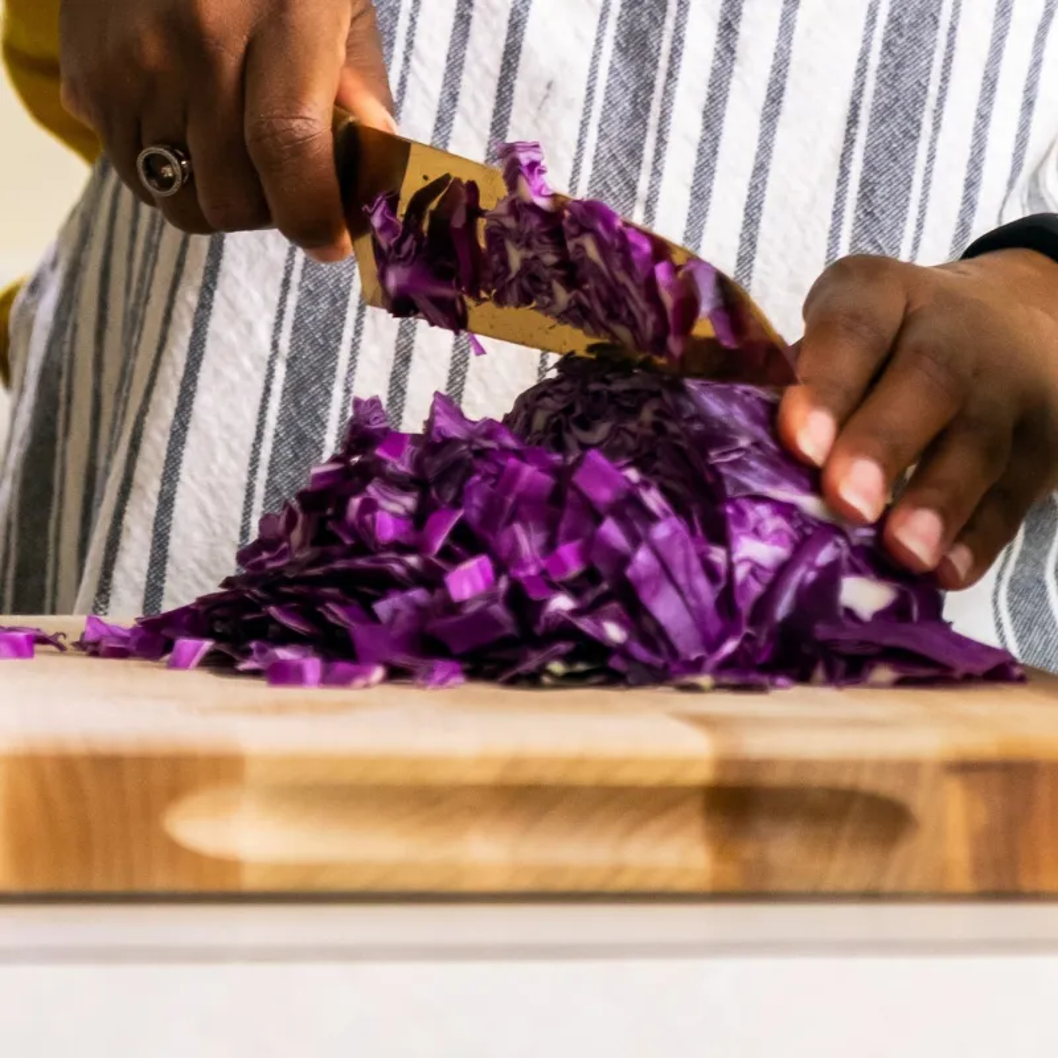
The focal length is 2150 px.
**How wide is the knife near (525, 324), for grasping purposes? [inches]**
1.8

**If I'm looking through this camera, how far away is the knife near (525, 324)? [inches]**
23.6

